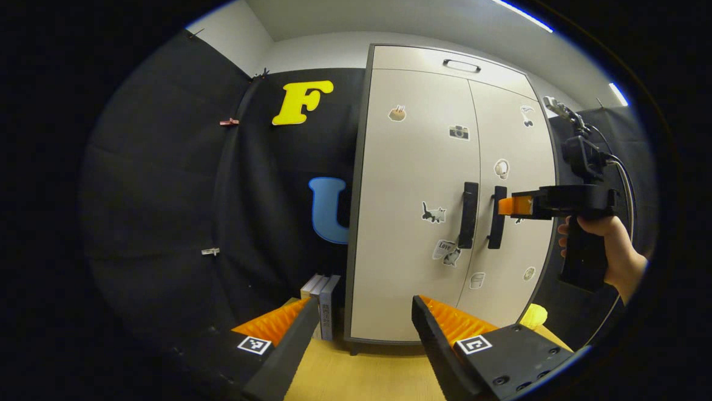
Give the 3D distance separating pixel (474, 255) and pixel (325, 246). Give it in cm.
Straight line: 62.3 centimetres.
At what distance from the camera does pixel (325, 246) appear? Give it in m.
Depth: 0.824 metres.
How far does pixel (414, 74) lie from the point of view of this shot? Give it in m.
Roughly 0.383 metres.
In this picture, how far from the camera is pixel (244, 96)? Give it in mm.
Depth: 821 millimetres.
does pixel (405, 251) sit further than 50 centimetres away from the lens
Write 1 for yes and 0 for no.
0
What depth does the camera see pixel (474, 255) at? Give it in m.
Pixel (474, 255) sits about 0.351 metres away.
